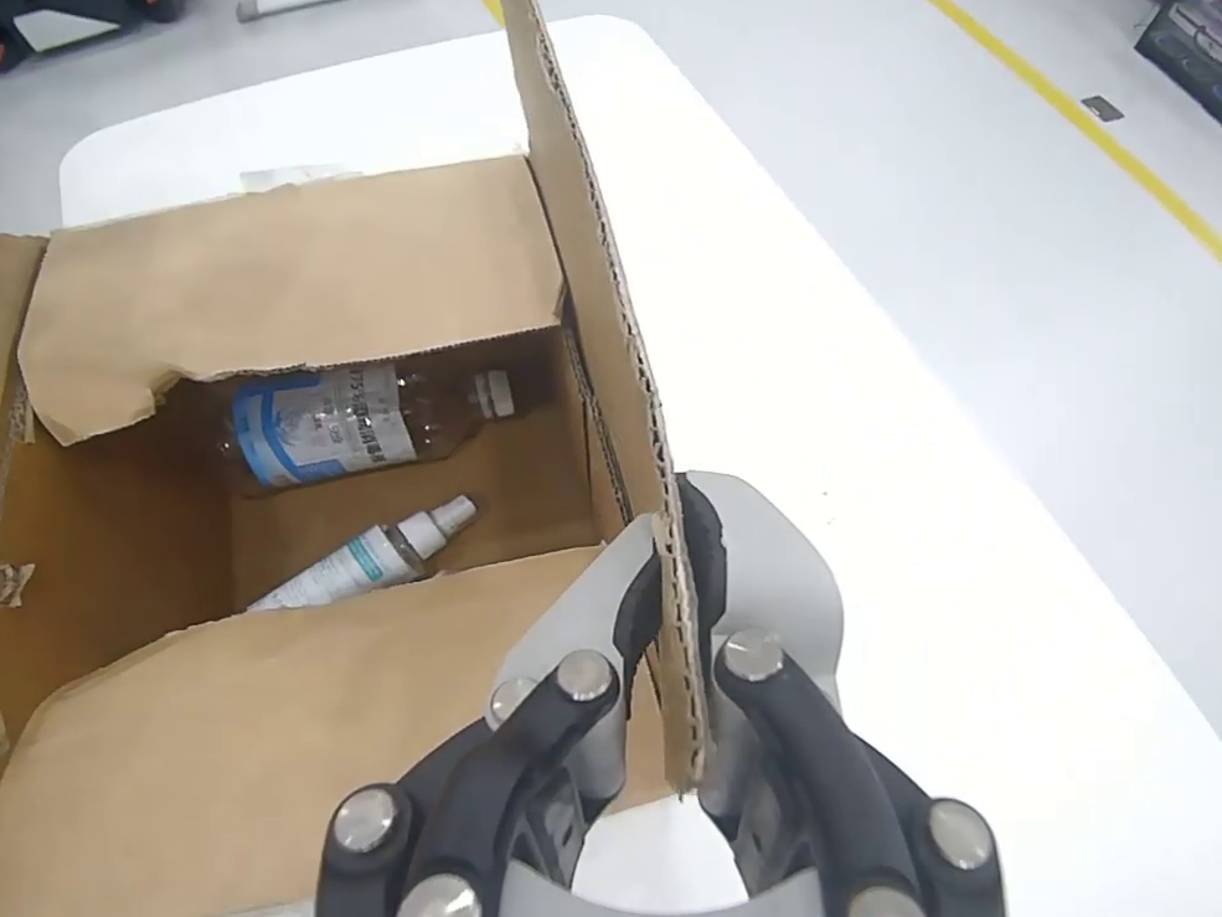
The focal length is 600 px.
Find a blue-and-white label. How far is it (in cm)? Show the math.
Pixel: (336, 421)
Edge pixels: (237, 440), (399, 406)
Size in the image = √((399 - 237)² + (440 - 406)²) = 166 px
True size ≈ 8.8 cm
Distance = focal length · true size / size in the image = 600 · 8.8 / 166 = 31.8 cm
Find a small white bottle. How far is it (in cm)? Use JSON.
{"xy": [381, 557], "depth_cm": 33.4}
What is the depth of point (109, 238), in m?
0.26
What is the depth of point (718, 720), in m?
0.08
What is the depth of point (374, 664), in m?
0.23
